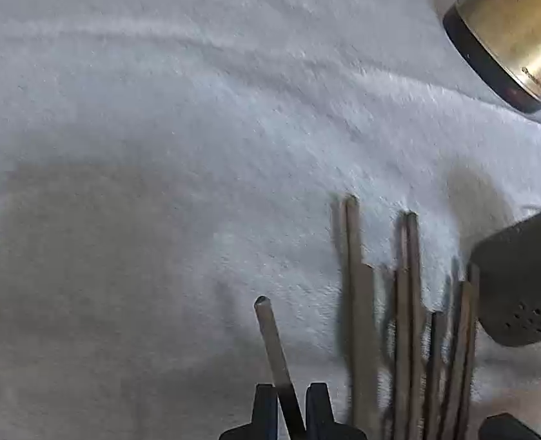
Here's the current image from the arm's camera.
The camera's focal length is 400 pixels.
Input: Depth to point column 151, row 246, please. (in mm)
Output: ~144 mm
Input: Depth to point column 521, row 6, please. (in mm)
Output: ~275 mm
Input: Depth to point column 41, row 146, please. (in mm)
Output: ~145 mm
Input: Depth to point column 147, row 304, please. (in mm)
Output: ~134 mm
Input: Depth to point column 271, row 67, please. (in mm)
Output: ~211 mm
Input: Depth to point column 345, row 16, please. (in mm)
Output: ~271 mm
